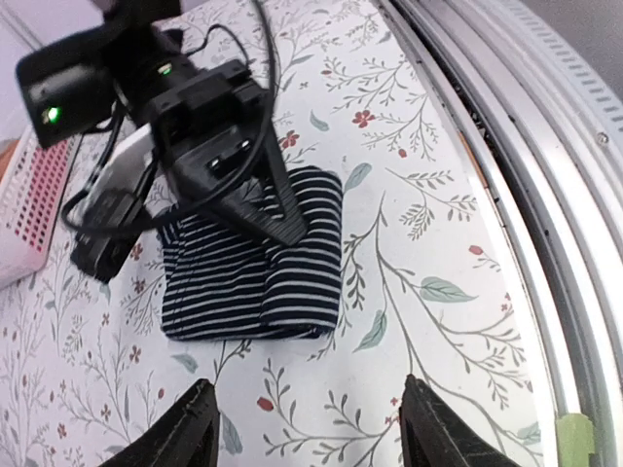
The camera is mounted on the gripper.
Operator: Which one is closer up, the spot at pixel x=46, y=140 or the spot at pixel x=251, y=62?
(a) the spot at pixel x=46, y=140
(b) the spot at pixel x=251, y=62
Robot: (a)
Operator: Which one is closer up, the spot at pixel x=480, y=452 or the spot at pixel x=128, y=275?
(a) the spot at pixel x=480, y=452
(b) the spot at pixel x=128, y=275
Robot: (a)
Operator: Which one is closer up, the spot at pixel x=527, y=338 or the spot at pixel x=50, y=180?
(a) the spot at pixel x=50, y=180
(b) the spot at pixel x=527, y=338
Robot: (b)
Operator: Compute the depth of the spot at pixel x=369, y=216 in camera coordinates.
(a) 5.4 inches
(b) 8.4 inches
Robot: (b)
Operator: Please compute the straight-line distance between the spot at pixel x=46, y=140 and the spot at pixel x=50, y=180.
(a) 2.6 inches
(b) 9.8 inches
(c) 5.0 inches
(d) 19.0 inches
Robot: (b)
